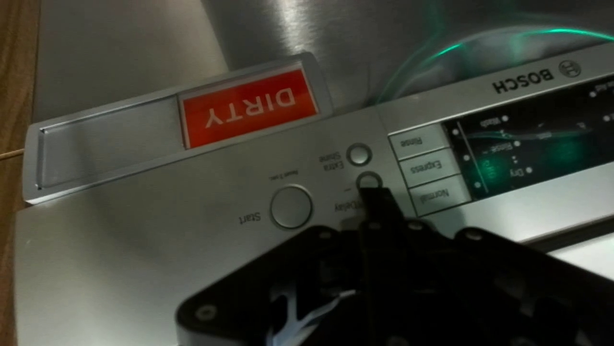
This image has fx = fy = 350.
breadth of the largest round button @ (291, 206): 2.2 cm
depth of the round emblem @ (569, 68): 19.6 cm
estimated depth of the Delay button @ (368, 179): 18.0 cm
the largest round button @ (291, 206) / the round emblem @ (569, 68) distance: 17.2 cm
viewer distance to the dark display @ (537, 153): 18.3 cm
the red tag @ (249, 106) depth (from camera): 20.8 cm
